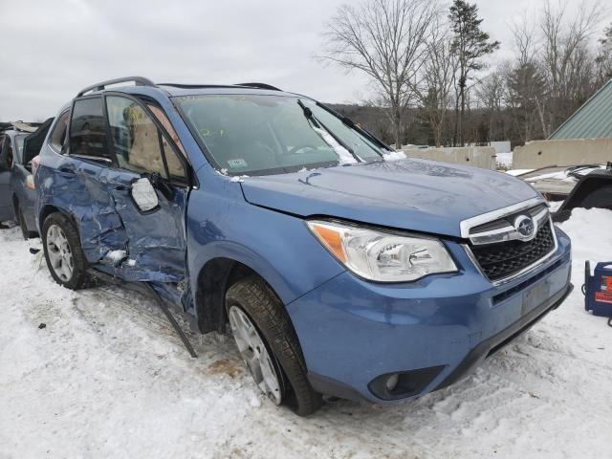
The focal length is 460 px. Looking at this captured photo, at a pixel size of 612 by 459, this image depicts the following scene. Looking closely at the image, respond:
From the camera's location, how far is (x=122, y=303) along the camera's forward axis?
405 cm

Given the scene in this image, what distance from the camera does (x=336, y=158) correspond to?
304cm

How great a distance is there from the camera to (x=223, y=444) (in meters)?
2.25

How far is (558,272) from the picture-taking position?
242 cm

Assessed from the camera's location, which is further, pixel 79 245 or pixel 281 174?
pixel 79 245

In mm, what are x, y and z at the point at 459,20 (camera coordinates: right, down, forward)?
(12084, -16451, 36125)

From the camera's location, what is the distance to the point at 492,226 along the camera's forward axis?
6.89ft

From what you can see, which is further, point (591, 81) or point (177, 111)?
point (591, 81)

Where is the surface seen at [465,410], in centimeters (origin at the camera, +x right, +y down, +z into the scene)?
(84, 95, 242)

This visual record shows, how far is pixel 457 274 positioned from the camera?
6.35 feet

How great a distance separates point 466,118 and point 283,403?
43.7m

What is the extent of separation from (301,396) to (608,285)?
254cm

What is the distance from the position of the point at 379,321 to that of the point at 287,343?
55cm

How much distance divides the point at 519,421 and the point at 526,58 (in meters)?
38.3

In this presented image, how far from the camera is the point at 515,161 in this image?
13.2 meters

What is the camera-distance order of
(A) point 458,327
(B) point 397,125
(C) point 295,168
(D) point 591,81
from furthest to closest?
1. (D) point 591,81
2. (B) point 397,125
3. (C) point 295,168
4. (A) point 458,327

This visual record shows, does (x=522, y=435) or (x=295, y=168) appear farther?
(x=295, y=168)

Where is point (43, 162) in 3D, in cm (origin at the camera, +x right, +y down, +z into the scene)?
(-253, -65, 443)

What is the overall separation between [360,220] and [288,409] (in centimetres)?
115

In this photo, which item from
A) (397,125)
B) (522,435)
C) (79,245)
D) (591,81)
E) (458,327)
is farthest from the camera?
(591,81)

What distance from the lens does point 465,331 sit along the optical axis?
1.88m

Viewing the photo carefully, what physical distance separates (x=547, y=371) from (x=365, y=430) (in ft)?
4.02

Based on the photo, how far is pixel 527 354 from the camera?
2932 millimetres
